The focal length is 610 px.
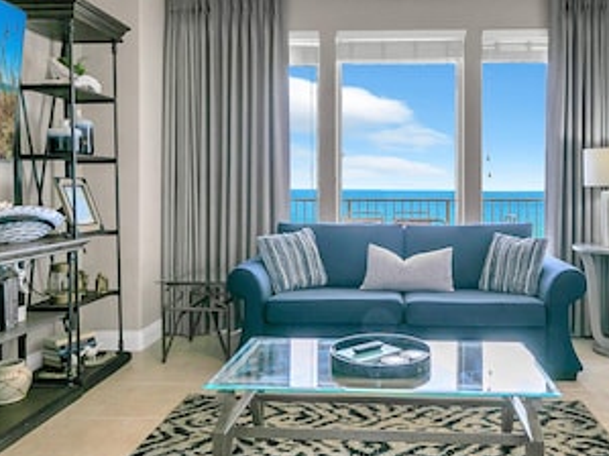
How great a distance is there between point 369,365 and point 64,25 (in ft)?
8.99

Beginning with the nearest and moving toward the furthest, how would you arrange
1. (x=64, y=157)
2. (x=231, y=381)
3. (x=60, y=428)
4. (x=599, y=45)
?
(x=231, y=381)
(x=60, y=428)
(x=64, y=157)
(x=599, y=45)

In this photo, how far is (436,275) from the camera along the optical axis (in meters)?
3.97

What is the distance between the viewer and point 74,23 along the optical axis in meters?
3.62

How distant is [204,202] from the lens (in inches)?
194

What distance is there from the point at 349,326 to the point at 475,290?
97 cm

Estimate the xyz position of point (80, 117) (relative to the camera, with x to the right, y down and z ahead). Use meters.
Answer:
(-1.53, -0.77, 4.49)

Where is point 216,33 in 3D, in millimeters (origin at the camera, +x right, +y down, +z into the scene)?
(-651, -1506, 4866)

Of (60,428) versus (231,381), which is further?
(60,428)

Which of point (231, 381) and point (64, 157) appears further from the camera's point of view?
point (64, 157)

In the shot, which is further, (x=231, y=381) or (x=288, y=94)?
(x=288, y=94)

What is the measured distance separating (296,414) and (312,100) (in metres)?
2.76

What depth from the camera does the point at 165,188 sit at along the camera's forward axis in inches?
195

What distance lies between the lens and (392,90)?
5.06 metres

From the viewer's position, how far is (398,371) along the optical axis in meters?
2.23

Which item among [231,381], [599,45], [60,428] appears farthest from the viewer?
[599,45]

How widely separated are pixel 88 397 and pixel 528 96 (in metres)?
3.81

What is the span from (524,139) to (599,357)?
1839mm

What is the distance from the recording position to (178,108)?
194 inches

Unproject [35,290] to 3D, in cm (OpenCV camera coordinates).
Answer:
(-163, 38, 399)

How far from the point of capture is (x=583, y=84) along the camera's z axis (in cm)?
444

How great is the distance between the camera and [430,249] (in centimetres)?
424

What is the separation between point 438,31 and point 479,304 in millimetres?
2332
